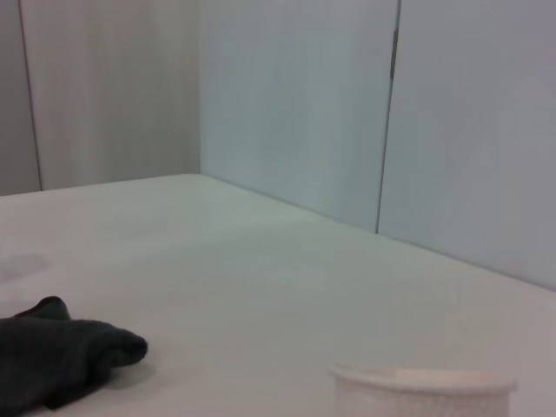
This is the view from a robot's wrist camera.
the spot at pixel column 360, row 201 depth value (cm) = 62.0
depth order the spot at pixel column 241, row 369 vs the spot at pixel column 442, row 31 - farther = spot at pixel column 442, row 31
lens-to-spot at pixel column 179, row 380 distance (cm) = 31.8
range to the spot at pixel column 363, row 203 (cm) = 61.6
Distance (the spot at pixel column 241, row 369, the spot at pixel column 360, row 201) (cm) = 33.0
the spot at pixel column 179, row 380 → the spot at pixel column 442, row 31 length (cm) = 39.6
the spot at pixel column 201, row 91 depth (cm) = 84.4
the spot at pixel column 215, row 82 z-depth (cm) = 80.8
